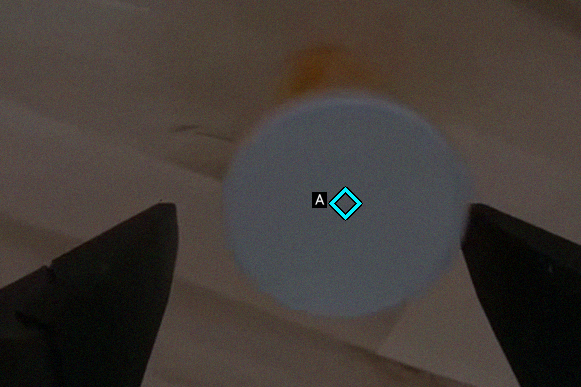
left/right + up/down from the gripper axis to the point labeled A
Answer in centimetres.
0.1 to the right and 1.5 up
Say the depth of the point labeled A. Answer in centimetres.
8.6
